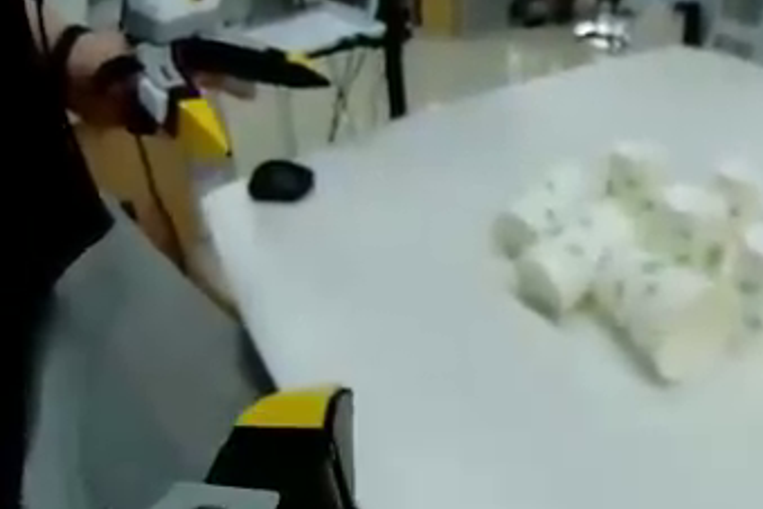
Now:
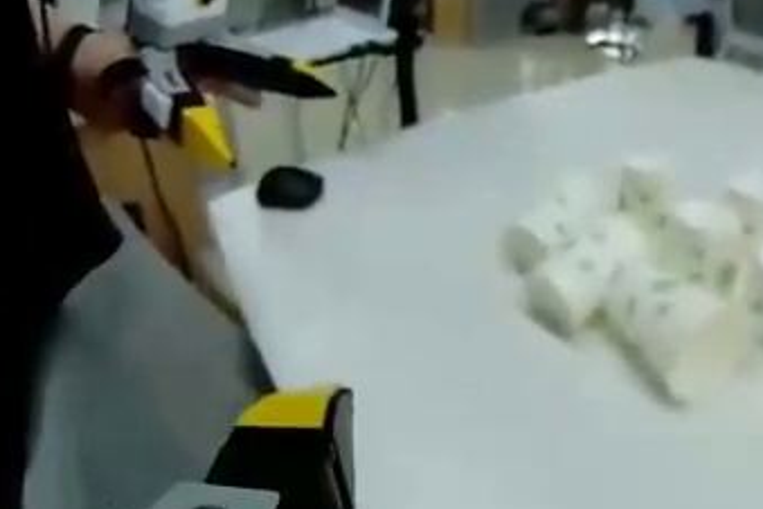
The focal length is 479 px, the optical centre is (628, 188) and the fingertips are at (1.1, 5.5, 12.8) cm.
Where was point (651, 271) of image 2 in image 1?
[639, 253]
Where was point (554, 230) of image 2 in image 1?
[544, 216]
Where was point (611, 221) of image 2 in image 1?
[599, 207]
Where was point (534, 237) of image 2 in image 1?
[524, 223]
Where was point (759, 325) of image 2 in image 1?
[747, 306]
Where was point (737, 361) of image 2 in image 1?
[725, 341]
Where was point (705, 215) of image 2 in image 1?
[692, 198]
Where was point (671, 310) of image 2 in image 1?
[660, 290]
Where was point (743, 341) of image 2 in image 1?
[731, 321]
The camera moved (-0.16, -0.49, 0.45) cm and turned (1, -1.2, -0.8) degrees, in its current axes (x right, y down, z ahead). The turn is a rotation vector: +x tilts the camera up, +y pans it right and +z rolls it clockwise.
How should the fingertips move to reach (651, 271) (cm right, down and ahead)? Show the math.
Match in image 1: (639, 253)
Lens distortion: small
Corrected for the turn = (639, 253) rotated by (-1, 1.2, 0.8) degrees = (648, 262)
Shift in y = 262 − 271 = -9 px, too small to triangulate
Depth by eye ≈ 33.1 cm
Right of the camera = (x − centre x) × depth / focal length = (651 − 628) × 33.1 / 479 = 1.6 cm
Down from the camera = (y − centre y) × depth / focal length = (271 − 188) × 33.1 / 479 = 5.7 cm
From the fingertips = (right, down, depth) − fingertips = (1.6, 5.7, 33.1) − (1.1, 5.5, 12.8) = (0.5, 0.2, 20.3) cm
Between the fingers? no
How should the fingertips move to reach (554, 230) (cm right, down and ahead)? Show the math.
Match in image 1: (544, 216)
Lens distortion: small
Corrected for the turn = (544, 216) rotated by (-1, 1.2, 0.8) degrees = (554, 223)
Shift in y = 223 − 230 = -7 px, too small to triangulate
Depth by eye ≈ 37.8 cm
Right of the camera = (x − centre x) × depth / focal length = (554 − 628) × 37.8 / 479 = -5.8 cm
Down from the camera = (y − centre y) × depth / focal length = (230 − 188) × 37.8 / 479 = 3.3 cm
From the fingertips = (right, down, depth) − fingertips = (-5.8, 3.3, 37.8) − (1.1, 5.5, 12.8) = (-6.9, -2.2, 25.0) cm
Between the fingers? no
